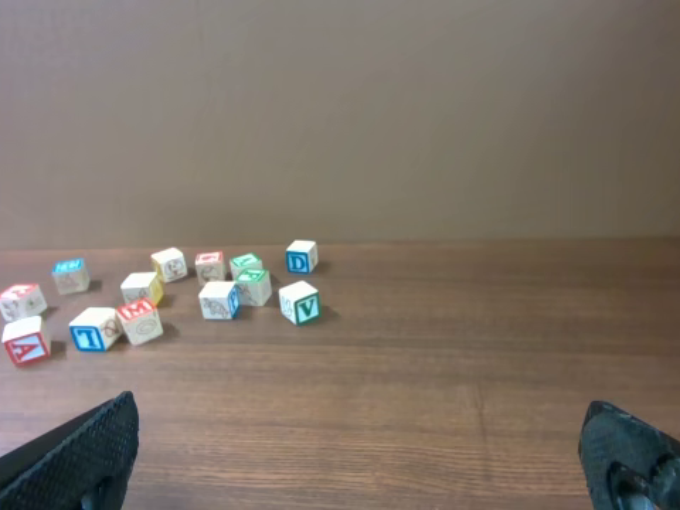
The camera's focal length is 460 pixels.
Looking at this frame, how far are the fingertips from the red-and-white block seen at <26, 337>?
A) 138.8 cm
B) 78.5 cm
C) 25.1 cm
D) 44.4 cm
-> D)
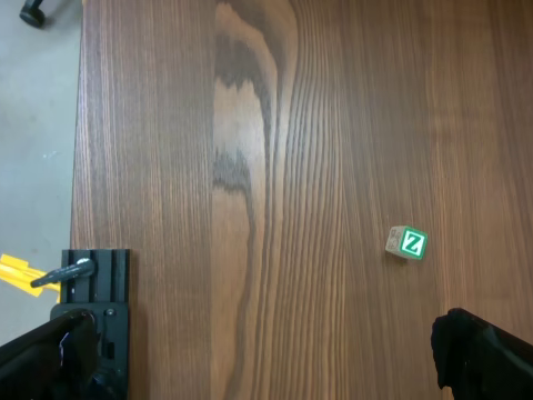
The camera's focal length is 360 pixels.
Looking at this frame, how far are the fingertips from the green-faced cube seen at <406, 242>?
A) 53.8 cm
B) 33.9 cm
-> B)
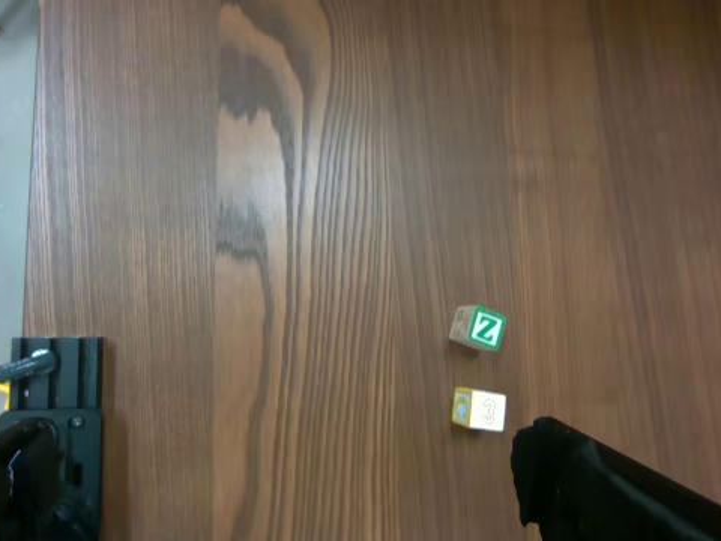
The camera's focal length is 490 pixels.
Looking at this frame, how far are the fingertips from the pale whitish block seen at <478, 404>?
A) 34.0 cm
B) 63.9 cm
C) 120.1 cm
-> A)
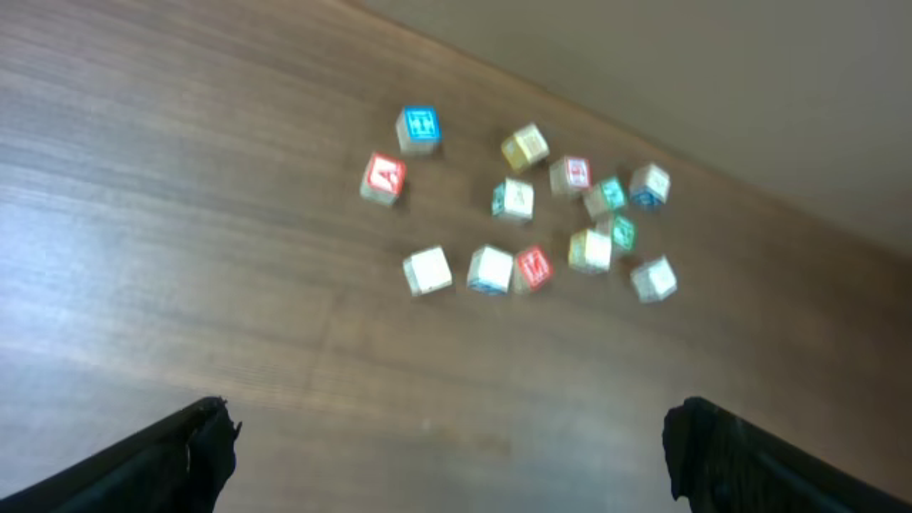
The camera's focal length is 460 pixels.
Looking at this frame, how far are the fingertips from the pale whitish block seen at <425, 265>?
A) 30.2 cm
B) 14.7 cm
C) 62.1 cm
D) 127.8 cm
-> A)
